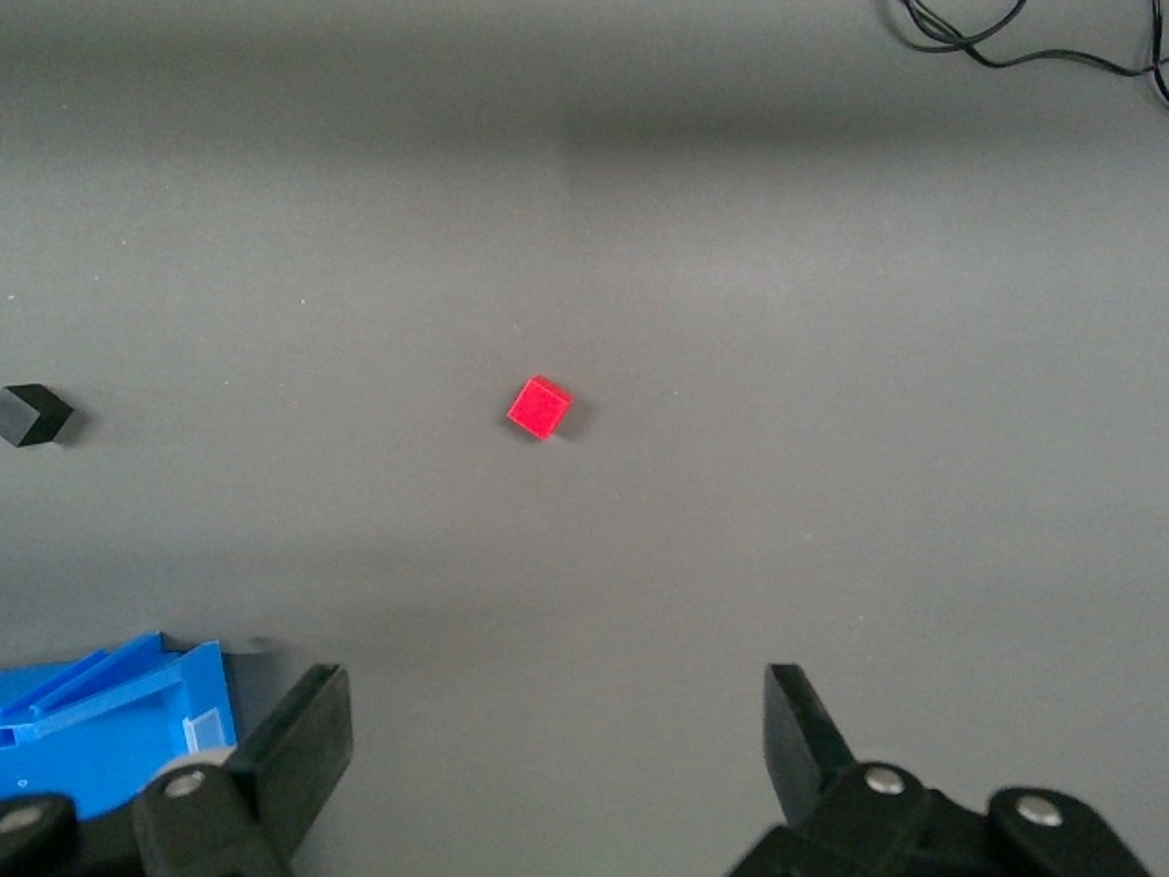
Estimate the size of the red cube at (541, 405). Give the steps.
Physical size ~ 4.4 cm
Edge pixels: (525, 430), (555, 384)
Size in pixels = sqrt((555 - 525)**2 + (430 - 384)**2) = 55 px
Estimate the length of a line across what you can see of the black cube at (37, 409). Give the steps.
Physical size ~ 4.9 cm
Edge pixels: (37, 384), (37, 444)
Size in pixels = 444 - 384 = 60 px
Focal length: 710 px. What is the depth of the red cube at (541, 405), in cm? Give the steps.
Depth = focal length * physical size / size in pixels = 710 * 4.4 / 55 = 56.8 cm
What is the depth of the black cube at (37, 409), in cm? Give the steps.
Depth = focal length * physical size / size in pixels = 710 * 4.9 / 60 = 58.0 cm
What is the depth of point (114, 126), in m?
0.553
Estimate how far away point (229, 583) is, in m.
0.599
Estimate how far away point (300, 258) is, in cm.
56.5
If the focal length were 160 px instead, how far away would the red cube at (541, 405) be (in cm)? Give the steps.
Depth = focal length * physical size / size in pixels = 160 * 4.4 / 55 = 12.8 cm
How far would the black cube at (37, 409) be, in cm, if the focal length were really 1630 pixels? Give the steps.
Depth = focal length * physical size / size in pixels = 1630 * 4.9 / 60 = 133.1 cm
